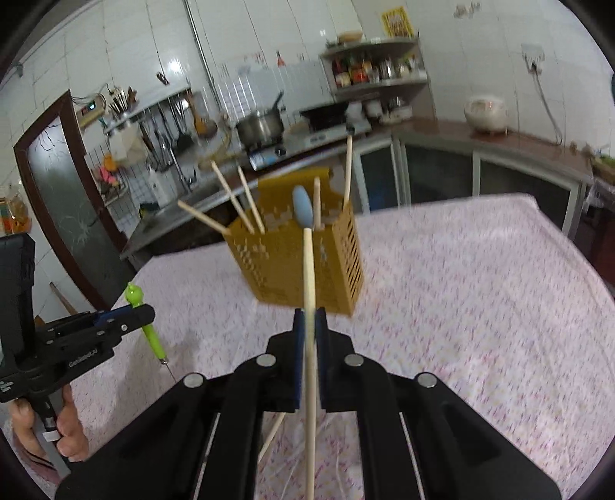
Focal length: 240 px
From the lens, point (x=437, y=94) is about 119.7 cm away.
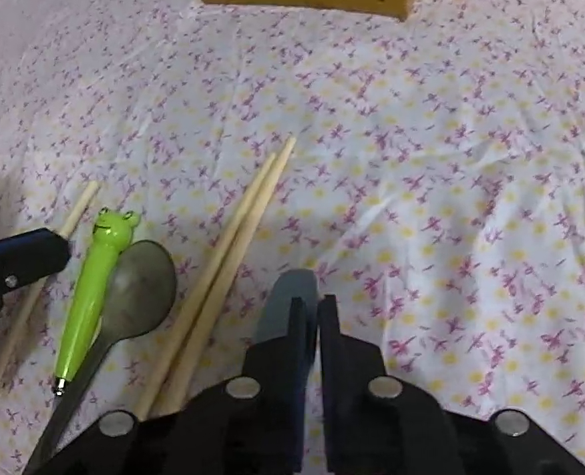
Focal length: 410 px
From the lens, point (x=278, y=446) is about 7.0 cm away.
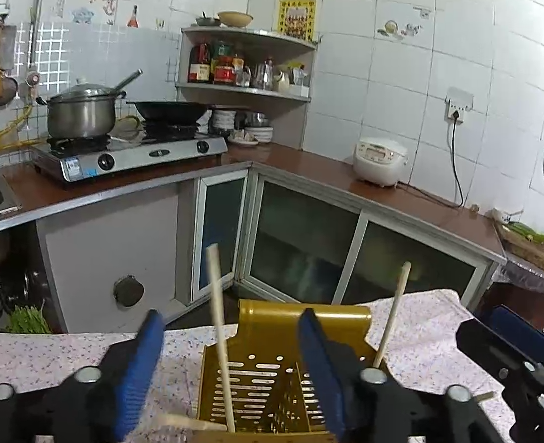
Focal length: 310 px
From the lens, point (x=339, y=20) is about 144.1 cm away.
